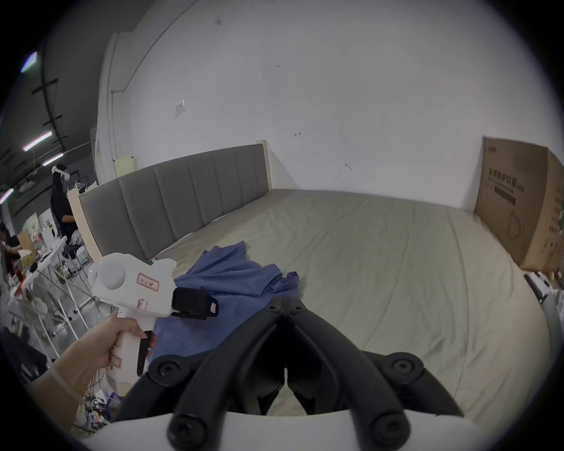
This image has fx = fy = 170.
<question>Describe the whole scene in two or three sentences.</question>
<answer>A wide beige surface like a bed, with a grey padded headboard at its left, stands against a plain white wall. A crumpled blue cloth lies on it, a hand holds a white and black handheld device at the left, and black gripper parts fill the bottom middle. A cardboard box is at the right, and a cluttered room with ceiling lights can be seen at the far left.</answer>
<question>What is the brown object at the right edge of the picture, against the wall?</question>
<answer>It is a cardboard box with dark printing on it.</answer>
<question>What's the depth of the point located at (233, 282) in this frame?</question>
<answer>40.7 centimeters</answer>
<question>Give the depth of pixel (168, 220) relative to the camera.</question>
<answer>61.8 centimeters</answer>
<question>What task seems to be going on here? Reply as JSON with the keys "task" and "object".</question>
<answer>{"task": "handling or folding a piece of fabric on a bed-like surface, using handheld grippers", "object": "crumpled blue cloth"}</answer>
